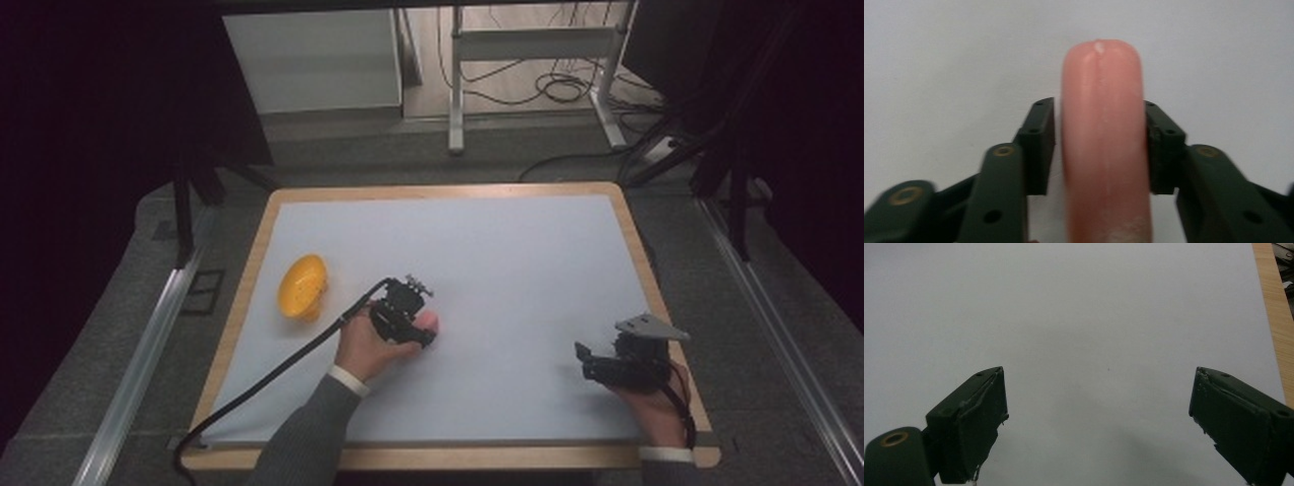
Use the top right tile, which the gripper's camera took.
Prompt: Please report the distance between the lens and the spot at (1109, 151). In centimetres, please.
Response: Its depth is about 7.8 cm.

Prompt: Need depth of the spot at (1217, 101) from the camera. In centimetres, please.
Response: About 13.7 cm.

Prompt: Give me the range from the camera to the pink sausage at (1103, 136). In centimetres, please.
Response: Roughly 7.9 cm.

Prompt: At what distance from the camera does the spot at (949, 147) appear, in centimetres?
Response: Somewhere near 11.9 cm.

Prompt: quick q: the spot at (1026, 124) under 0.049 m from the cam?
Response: No

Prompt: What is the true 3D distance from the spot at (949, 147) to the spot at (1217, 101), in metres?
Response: 0.160 m

